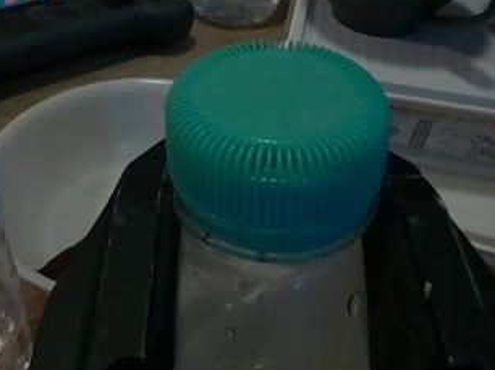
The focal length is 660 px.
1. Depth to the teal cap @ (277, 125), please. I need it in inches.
2.8
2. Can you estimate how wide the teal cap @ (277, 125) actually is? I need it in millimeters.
25
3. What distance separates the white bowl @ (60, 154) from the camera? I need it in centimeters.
35.6
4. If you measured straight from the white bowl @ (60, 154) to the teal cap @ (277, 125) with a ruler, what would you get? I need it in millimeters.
302
